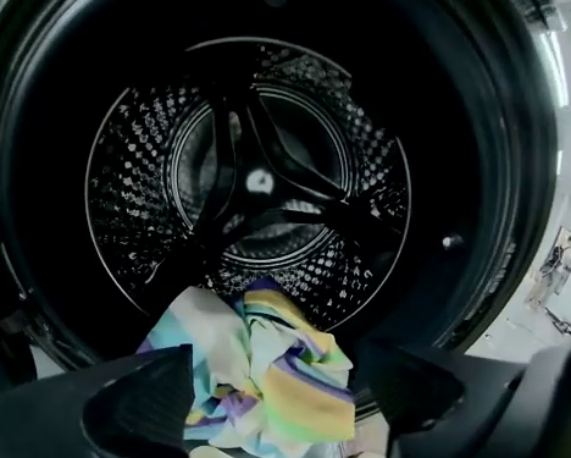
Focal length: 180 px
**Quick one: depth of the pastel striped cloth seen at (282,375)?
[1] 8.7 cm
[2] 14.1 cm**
2

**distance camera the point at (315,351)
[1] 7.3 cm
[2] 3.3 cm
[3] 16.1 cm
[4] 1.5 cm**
3

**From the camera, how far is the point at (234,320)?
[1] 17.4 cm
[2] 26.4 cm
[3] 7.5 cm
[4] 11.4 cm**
1

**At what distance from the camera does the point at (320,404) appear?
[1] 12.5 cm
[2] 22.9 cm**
1

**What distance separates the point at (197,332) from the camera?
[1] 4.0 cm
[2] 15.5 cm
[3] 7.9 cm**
2

